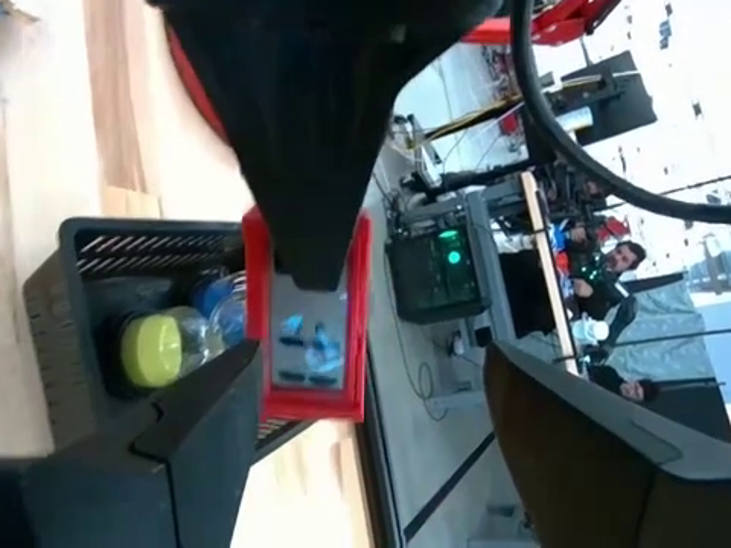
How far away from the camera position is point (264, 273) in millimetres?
131

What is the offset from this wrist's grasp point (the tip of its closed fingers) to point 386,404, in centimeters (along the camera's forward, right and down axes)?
(241.3, 9.7, 64.1)

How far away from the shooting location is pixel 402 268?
3.065m

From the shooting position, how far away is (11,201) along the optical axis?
0.196m

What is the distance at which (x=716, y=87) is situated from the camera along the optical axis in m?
3.330

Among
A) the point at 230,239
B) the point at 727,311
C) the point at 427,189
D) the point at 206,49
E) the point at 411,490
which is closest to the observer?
the point at 206,49

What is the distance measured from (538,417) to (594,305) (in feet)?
10.924

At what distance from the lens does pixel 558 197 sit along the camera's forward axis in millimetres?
3210

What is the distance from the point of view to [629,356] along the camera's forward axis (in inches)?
126.03

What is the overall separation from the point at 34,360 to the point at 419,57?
7.56 inches

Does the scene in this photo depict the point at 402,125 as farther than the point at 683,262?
Yes

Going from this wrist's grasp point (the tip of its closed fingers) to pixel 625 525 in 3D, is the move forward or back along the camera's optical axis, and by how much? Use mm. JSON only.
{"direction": "back", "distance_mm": 44}

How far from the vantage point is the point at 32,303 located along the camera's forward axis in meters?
0.184

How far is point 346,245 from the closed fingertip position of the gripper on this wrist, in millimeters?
28

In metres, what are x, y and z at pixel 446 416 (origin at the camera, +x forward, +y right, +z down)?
(3.274, 0.525, 0.930)

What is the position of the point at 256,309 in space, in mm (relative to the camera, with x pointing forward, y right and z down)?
(135, -30, 10)

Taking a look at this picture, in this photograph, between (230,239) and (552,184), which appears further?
(552,184)

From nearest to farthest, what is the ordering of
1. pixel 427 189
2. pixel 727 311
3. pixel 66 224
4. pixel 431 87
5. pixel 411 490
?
pixel 66 224, pixel 411 490, pixel 727 311, pixel 427 189, pixel 431 87

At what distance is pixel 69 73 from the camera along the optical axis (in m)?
0.235

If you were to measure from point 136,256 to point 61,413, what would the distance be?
7.2 cm

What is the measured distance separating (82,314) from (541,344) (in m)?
3.115

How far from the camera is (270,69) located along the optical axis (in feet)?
0.301

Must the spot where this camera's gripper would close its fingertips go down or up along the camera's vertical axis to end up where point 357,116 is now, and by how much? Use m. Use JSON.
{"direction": "up", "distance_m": 0.050}

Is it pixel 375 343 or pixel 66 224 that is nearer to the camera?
pixel 66 224

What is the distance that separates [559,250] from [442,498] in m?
1.653

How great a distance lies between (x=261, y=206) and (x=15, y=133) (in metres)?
0.165

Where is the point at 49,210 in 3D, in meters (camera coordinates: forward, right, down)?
(0.211, -0.142, -0.028)
